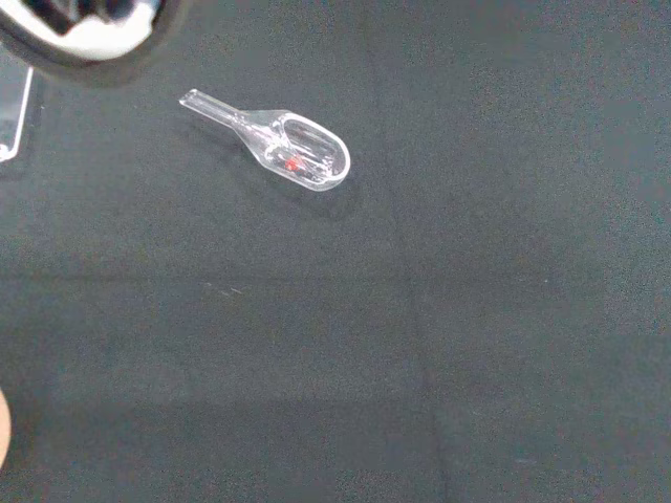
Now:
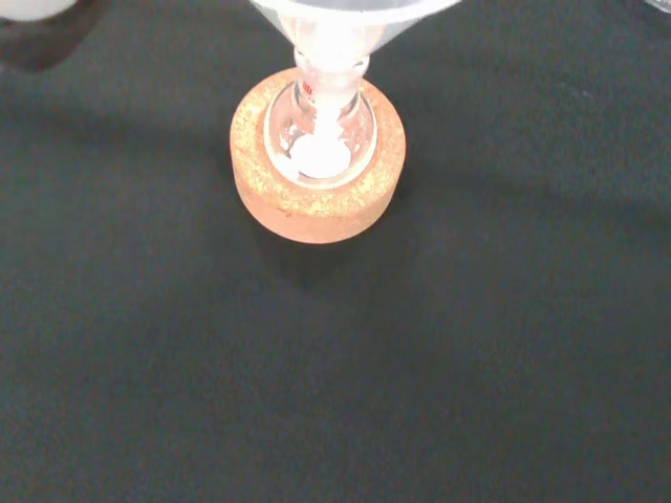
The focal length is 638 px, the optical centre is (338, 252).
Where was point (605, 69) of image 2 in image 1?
[255, 261]
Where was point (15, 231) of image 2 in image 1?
out of view
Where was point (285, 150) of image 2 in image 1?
out of view
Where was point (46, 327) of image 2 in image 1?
out of view
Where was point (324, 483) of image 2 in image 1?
out of view
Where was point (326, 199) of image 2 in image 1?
out of view
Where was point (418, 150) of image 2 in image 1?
[40, 392]
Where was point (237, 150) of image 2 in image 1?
out of view
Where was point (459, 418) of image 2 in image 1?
out of view
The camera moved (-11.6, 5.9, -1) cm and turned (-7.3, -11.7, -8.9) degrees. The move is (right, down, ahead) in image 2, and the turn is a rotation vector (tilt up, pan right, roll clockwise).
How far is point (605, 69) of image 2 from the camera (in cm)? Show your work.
Same point in image 1: (255, 261)
Lens distortion: small
Corrected for the turn = (255, 261) rotated by (7.3, 11.7, 8.9) degrees = (391, 177)
Shift in x = 391 - 605 = -214 px
Pixels from centre = 391 - 338 = 53 px
Depth = (focal length * move right - pixels from centre * move ahead) / shift = (638 * (-11.6) - 53 * (-1)) / (-214) = (-7400.8 - (-53)) / (-214) = -7347.8 / (-214) = 34.3 cm
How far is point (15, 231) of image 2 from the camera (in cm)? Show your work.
Same point in image 1: out of view, so can't triangulate
Depth by eye: about 28.6 cm
